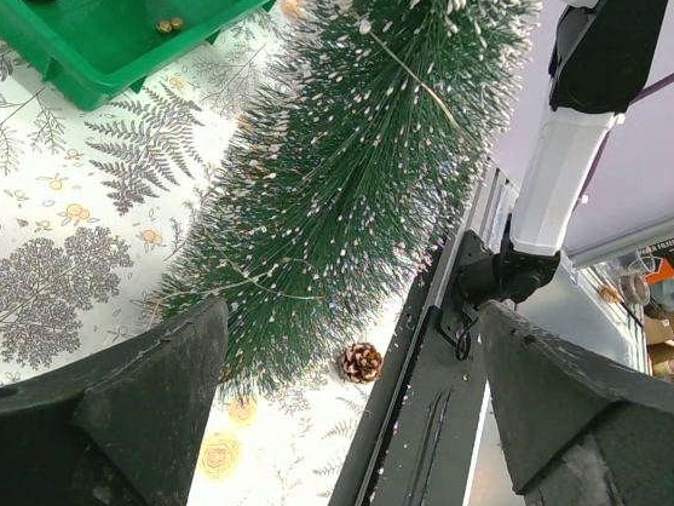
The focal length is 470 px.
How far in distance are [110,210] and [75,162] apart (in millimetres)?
48

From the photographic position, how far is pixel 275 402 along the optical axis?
16.90 inches

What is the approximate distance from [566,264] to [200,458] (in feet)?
2.58

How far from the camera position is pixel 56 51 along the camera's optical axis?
36.1 centimetres

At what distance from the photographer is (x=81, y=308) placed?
0.36 metres

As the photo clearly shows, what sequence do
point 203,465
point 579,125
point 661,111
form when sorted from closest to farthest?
point 203,465 < point 579,125 < point 661,111

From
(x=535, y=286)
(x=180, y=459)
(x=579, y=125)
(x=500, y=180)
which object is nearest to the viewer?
(x=180, y=459)

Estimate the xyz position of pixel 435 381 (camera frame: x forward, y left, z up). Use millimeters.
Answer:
(562, -118, -154)

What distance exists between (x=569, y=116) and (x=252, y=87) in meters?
0.35

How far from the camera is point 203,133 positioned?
1.610 ft

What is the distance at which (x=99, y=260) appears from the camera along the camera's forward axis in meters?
0.38

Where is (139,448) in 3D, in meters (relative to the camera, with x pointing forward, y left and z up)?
(0.092, 0.038, -0.038)

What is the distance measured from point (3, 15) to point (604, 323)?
1.02 m

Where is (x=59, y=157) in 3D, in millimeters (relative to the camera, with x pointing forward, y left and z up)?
(392, 227, 78)

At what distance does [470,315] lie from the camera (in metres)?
0.64

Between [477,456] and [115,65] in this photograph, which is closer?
[115,65]

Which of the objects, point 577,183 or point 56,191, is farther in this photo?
point 577,183

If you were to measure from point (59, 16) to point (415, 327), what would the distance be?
494mm

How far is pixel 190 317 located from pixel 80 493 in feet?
0.18

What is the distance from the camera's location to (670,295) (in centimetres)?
134.3

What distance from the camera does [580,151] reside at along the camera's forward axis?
427mm

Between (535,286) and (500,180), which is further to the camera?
(500,180)

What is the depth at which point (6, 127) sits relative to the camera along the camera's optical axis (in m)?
0.38
